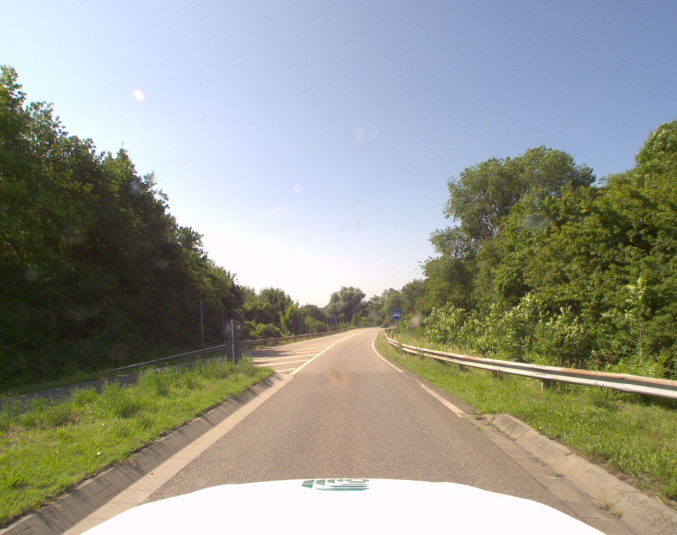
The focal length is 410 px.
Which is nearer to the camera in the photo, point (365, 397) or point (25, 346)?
point (365, 397)

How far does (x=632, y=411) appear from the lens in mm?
6278

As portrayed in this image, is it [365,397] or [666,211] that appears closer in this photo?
[365,397]

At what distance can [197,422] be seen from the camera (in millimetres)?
5895

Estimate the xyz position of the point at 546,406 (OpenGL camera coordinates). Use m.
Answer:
(3.44, -2.29, -6.72)

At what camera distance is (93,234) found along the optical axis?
21.6 metres

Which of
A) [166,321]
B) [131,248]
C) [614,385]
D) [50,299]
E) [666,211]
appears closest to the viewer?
[614,385]

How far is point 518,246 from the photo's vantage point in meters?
22.5

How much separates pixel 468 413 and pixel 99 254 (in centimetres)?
2276

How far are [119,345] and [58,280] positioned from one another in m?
4.28

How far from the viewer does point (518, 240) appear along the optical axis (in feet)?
77.5

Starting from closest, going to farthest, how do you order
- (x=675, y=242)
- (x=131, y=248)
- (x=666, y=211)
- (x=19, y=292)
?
1. (x=666, y=211)
2. (x=675, y=242)
3. (x=19, y=292)
4. (x=131, y=248)

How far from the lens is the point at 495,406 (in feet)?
22.0

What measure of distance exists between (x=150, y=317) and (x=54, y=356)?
8.10 m

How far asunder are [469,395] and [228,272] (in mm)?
37208

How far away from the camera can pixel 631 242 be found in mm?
14734

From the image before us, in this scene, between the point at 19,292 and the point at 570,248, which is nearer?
the point at 570,248

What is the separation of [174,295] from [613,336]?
24.2 meters

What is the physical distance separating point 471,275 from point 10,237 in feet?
100

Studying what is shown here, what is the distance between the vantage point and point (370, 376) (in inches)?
480

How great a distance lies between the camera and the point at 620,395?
8116mm

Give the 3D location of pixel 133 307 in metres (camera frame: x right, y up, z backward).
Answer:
(-14.24, -2.83, -28.37)

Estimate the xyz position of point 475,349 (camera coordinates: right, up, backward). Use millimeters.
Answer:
(6106, -3658, -18370)
